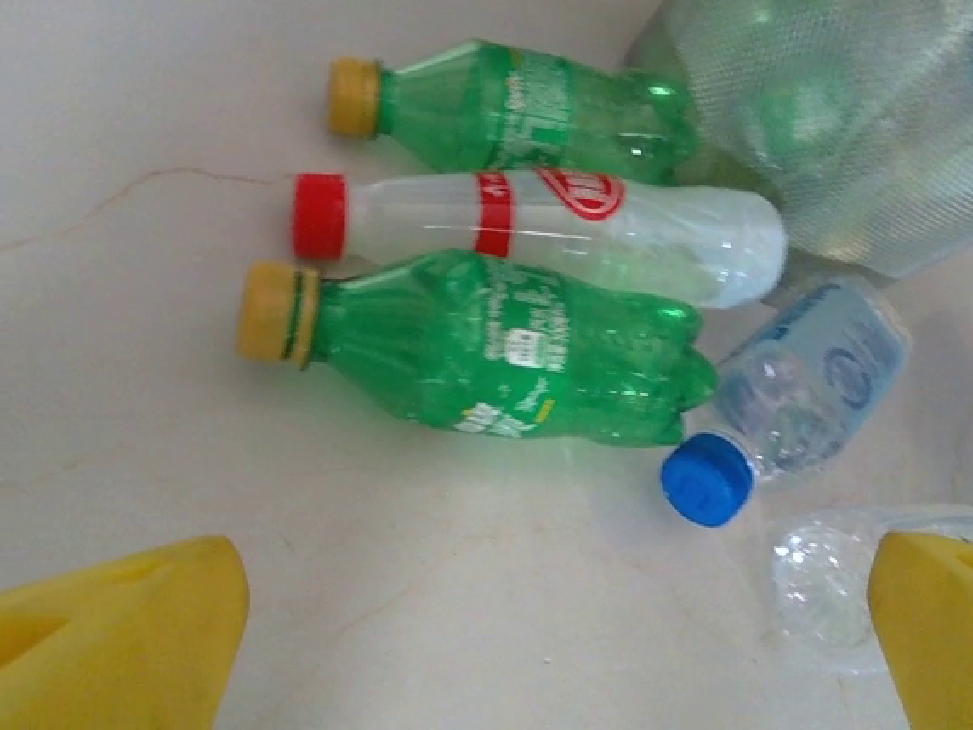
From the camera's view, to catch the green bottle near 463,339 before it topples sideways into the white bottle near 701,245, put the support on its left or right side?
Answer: Right
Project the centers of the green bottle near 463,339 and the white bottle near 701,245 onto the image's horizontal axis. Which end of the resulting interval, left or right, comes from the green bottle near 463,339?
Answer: Left
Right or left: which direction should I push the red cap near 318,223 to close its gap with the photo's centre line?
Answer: Right
